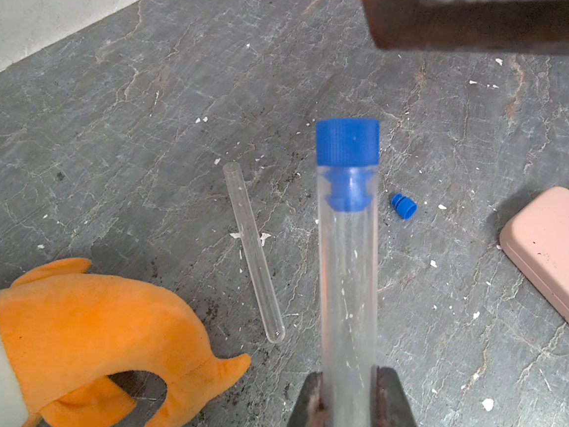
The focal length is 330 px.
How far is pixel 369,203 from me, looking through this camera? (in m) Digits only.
0.083
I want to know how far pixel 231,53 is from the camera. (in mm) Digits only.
394
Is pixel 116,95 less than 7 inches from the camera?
no
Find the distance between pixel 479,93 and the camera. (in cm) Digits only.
31.7
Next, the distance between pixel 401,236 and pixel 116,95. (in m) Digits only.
0.326
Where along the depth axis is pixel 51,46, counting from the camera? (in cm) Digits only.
44.0
